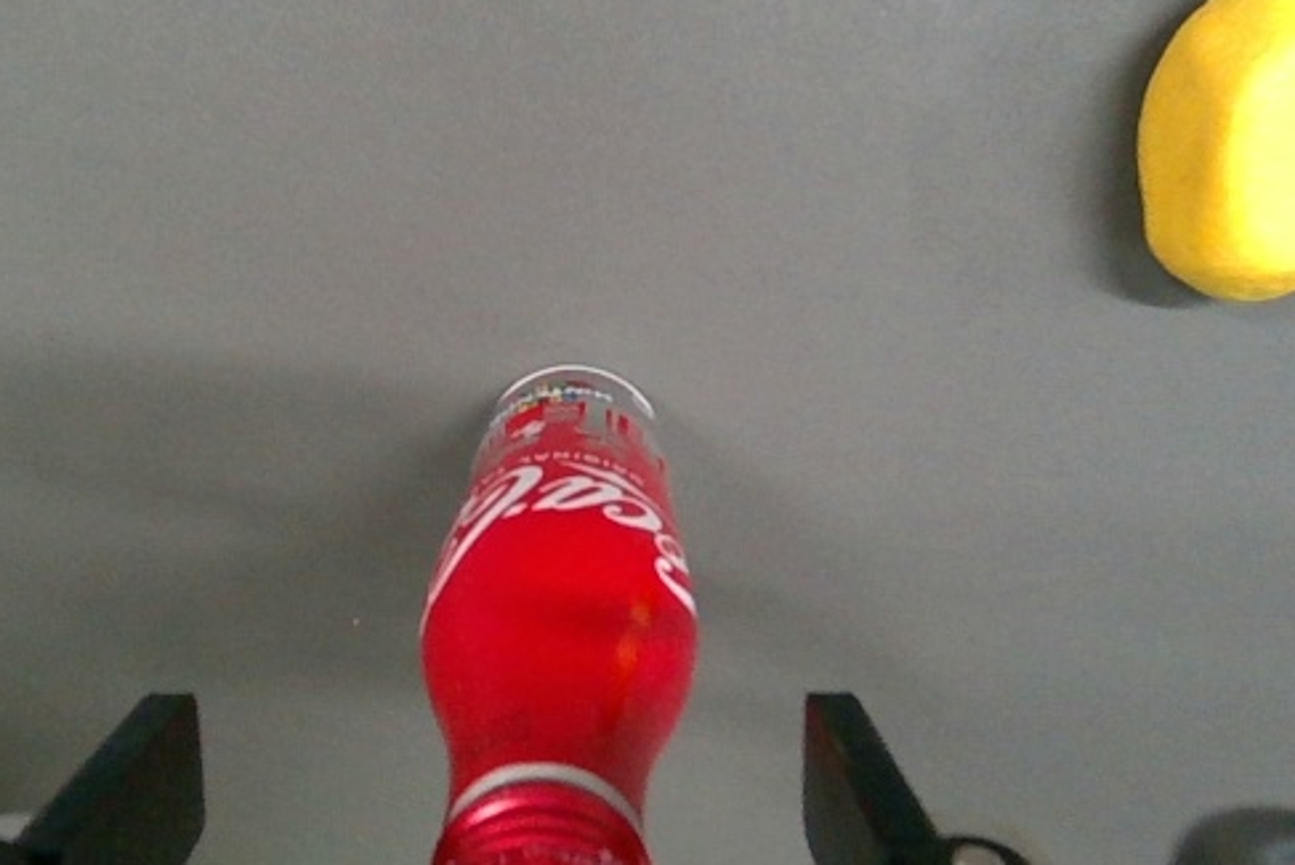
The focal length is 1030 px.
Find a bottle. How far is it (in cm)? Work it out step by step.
Position in the image: (557, 632)
Opposite edges: (426, 682), (687, 682)
Size in the image = 687 - 426 = 261 px
Physical size ≈ 4.3 cm
Distance from the camera = focal length × physical size / size in the image = 1030 × 4.3 / 261 = 17.0 cm
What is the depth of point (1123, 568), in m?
0.306
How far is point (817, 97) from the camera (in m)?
0.274
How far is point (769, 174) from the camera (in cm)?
27.9
